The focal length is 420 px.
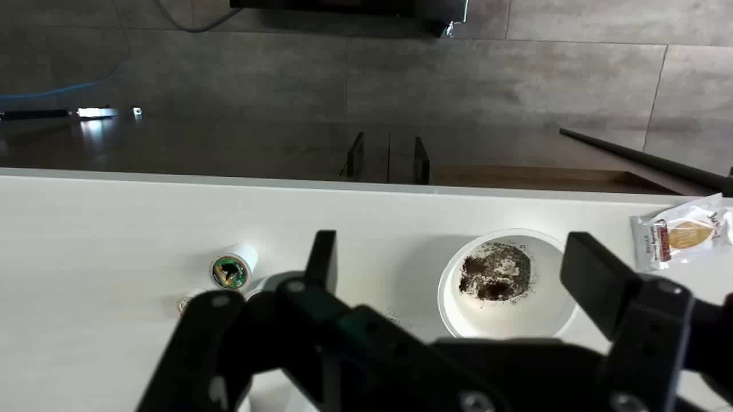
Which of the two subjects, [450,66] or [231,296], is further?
[450,66]

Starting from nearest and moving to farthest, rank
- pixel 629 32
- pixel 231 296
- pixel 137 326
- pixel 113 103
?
pixel 231 296 < pixel 137 326 < pixel 629 32 < pixel 113 103

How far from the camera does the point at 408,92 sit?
1.283 meters

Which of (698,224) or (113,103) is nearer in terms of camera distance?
(698,224)

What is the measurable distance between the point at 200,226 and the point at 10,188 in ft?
0.766

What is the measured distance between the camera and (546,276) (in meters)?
0.488

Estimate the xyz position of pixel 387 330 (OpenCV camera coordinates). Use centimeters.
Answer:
(0.4, 2.7, 9.1)

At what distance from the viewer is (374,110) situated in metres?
1.306

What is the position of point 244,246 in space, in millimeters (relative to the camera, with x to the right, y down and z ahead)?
(-149, 47, 502)

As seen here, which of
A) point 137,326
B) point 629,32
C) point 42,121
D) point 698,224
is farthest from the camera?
point 629,32

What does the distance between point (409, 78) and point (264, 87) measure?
0.448 m

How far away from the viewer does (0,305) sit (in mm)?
555

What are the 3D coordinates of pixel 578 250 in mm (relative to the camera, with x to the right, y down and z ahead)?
(73, 15, 148)

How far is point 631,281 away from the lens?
0.405 feet

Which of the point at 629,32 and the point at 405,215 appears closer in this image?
the point at 405,215

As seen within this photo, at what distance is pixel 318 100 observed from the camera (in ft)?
4.291

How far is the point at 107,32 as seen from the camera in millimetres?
1274

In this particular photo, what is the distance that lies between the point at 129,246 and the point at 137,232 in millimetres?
23

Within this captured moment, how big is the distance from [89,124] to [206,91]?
1.139 ft

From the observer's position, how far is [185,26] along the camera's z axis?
1257 millimetres

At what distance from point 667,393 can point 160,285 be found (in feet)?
1.848

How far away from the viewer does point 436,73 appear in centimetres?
126.0

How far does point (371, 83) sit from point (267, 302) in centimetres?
123.5
